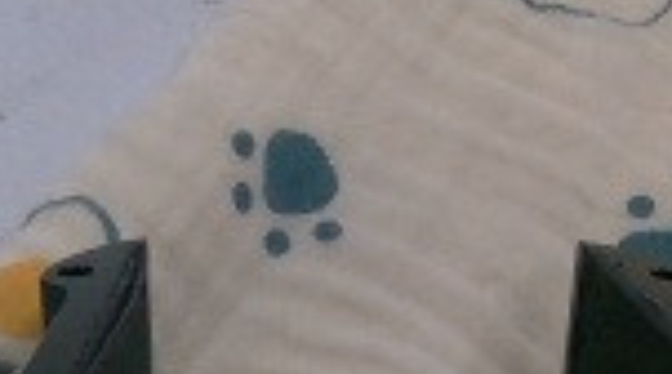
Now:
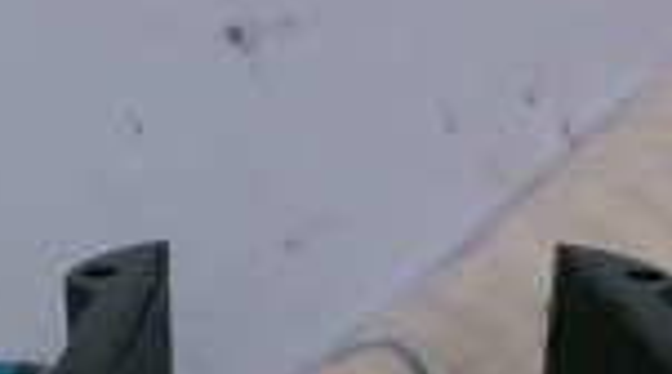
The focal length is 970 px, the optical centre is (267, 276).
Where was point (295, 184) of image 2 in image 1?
out of view
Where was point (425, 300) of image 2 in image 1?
[113, 135]
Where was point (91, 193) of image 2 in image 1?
out of view
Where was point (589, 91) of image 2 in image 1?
out of view
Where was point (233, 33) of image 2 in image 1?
out of view
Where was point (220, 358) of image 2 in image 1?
out of view
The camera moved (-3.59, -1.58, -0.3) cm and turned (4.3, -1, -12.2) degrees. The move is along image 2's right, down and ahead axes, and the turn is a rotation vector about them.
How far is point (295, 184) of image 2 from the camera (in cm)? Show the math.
Same point in image 1: out of view, so can't triangulate
Depth by eye ≈ 15.2 cm
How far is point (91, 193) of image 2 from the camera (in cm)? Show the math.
Same point in image 1: out of view, so can't triangulate
Depth by eye ≈ 14.7 cm
